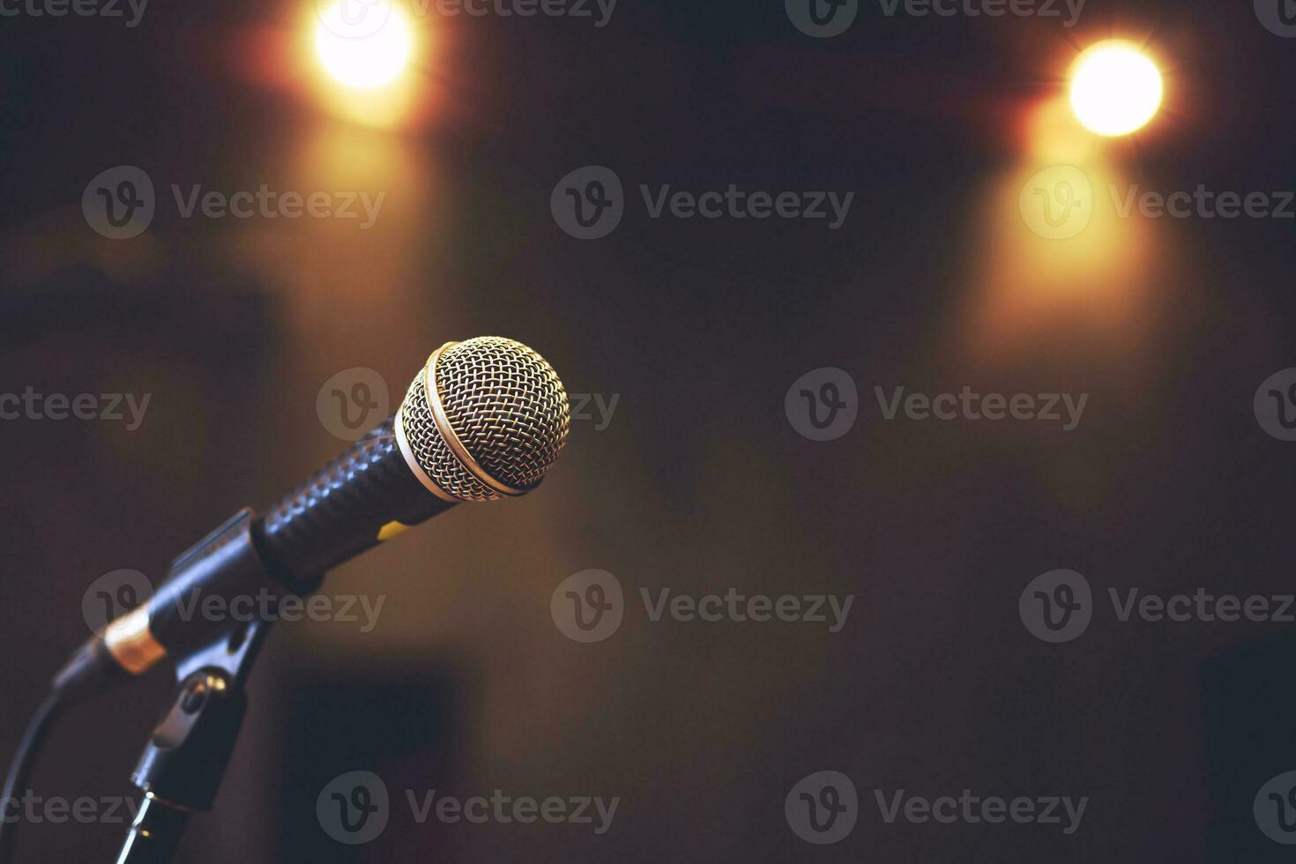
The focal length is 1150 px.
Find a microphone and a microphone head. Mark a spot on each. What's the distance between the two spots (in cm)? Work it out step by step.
Microphone: at (353, 502), depth ≈ 35.8 cm
Microphone head: at (482, 420), depth ≈ 33.4 cm
Gap across the image ≈ 5.1 cm
Depth gap = 35.8 - 33.4 = 2.4 cm
Straight-line distance = √(gap across the image² + depth gap²) = √(5.1² + 2.4²) = 5.6 cm
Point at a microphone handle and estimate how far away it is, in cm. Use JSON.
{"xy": [346, 508], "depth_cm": 36.0}
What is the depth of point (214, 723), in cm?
37.3
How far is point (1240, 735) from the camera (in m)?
0.513
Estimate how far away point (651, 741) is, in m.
0.526
